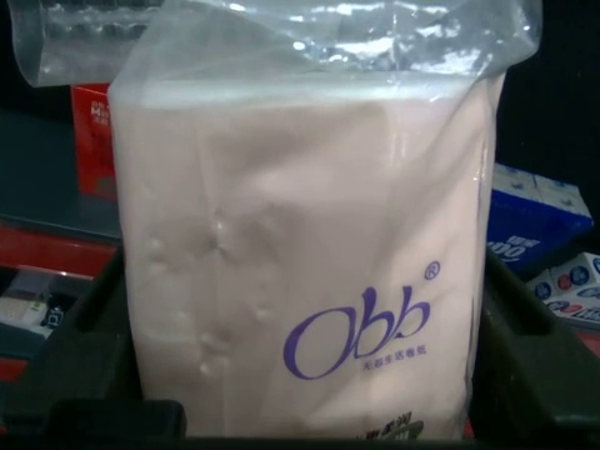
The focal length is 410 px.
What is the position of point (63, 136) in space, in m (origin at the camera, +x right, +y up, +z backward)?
(-0.256, 0.095, -0.421)

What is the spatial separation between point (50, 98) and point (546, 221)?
20.01 inches

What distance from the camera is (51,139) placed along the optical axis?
1.357 feet

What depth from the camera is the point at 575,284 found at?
18.23 inches

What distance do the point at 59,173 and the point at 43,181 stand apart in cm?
1.8

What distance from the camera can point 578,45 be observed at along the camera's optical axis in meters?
0.40

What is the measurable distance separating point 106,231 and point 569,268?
483 mm

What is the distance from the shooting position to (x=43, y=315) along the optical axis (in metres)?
0.65

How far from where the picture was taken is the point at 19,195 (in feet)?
1.19

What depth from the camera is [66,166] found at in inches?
15.74

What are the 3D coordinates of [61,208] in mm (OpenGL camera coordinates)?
(-227, 16, -371)

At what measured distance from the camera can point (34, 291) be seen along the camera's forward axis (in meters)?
0.67

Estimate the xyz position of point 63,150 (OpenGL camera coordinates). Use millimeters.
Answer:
(-249, 78, -410)

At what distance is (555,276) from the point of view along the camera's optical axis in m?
0.49

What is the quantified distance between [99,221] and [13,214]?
0.242ft

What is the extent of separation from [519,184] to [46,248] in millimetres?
436

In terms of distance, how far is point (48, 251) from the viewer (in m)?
0.36
